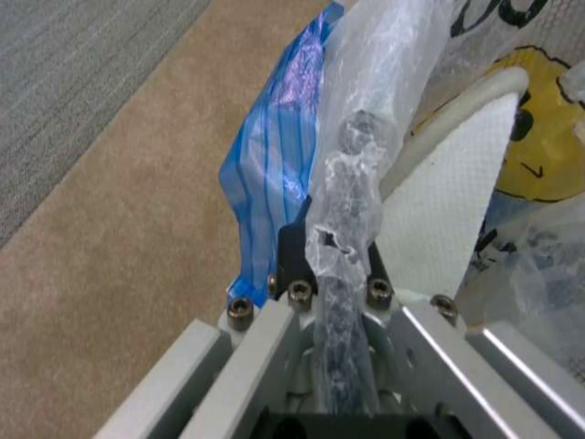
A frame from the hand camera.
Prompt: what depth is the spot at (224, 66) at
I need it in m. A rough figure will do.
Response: 0.68 m

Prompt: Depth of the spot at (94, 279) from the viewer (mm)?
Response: 420 mm

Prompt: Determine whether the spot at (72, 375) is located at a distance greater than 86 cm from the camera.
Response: Nope

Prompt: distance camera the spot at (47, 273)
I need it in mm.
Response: 413 mm

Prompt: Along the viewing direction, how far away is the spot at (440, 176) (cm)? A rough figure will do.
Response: 15 cm

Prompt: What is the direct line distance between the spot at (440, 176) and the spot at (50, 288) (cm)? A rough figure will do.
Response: 49 cm

